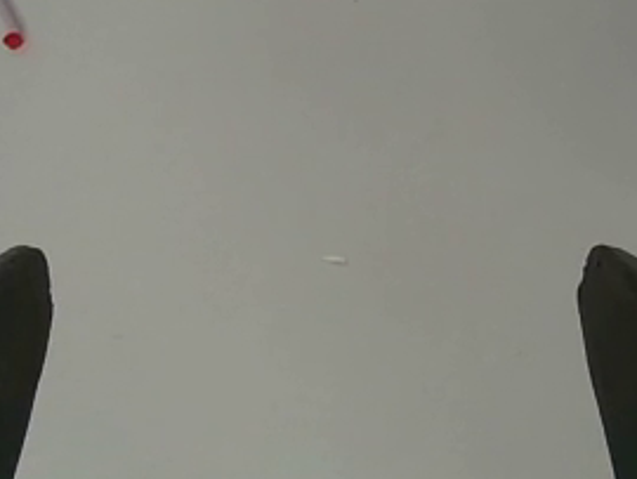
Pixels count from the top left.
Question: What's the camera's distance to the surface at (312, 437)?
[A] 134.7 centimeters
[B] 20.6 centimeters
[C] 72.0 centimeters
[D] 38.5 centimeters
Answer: [D]

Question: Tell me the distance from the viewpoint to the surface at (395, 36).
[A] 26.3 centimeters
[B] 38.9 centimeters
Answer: [B]

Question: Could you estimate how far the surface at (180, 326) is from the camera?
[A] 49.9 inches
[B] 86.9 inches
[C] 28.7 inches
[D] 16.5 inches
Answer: [D]

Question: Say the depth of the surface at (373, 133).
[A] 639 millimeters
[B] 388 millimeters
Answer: [B]

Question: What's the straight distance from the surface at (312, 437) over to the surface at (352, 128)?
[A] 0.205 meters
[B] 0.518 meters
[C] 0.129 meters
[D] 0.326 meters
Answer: [C]

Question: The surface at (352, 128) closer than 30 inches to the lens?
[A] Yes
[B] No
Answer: [A]

